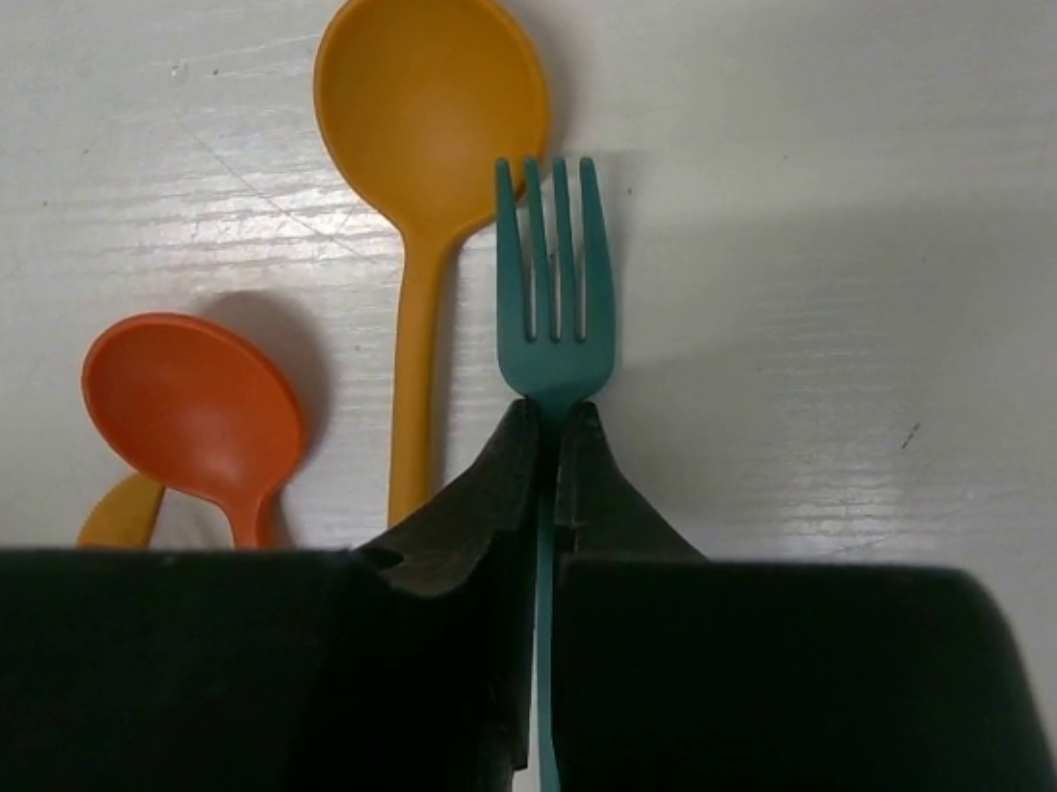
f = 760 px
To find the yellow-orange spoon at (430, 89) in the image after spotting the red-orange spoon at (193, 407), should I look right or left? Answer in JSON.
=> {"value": "right"}
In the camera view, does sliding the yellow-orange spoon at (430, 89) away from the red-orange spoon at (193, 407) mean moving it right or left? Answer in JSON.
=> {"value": "right"}
